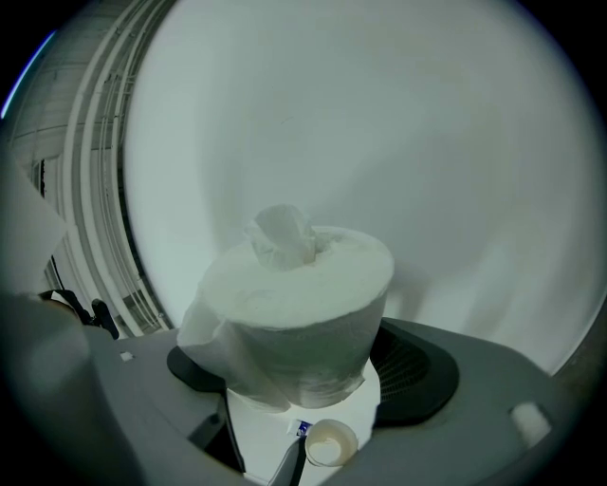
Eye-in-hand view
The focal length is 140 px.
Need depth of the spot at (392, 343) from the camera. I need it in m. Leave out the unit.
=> 0.065
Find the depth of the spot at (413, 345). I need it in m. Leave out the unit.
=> 0.052
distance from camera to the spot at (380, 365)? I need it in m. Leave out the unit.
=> 0.073
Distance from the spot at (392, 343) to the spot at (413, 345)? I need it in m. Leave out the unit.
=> 0.015
